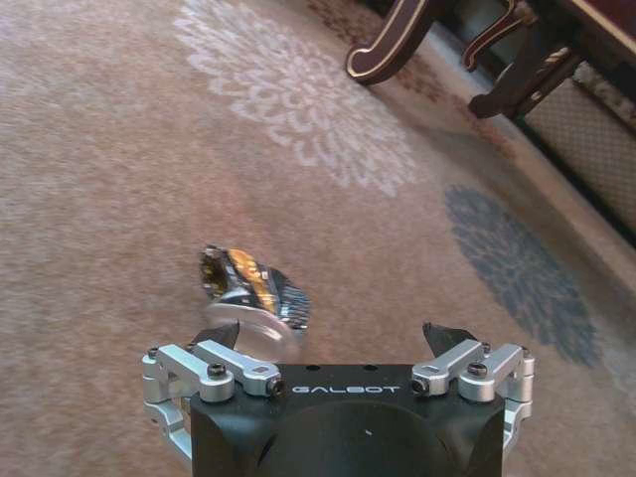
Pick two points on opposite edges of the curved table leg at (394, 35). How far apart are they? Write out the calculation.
True span ≈ 7.8 cm
Opposite edges: (384, 25), (414, 53)
Span in the image = √((414 - 384)² + (53 - 25)²) = 41 px
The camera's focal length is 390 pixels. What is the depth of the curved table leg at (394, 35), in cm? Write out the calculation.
Depth = focal length · true span / span in the image = 390 · 7.8 / 41 = 74.2 cm
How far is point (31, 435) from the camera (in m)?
0.182
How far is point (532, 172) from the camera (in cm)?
125.5
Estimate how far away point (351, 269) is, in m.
0.400
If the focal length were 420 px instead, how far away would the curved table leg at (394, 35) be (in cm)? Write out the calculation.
Depth = focal length · true span / span in the image = 420 · 7.8 / 41 = 79.9 cm
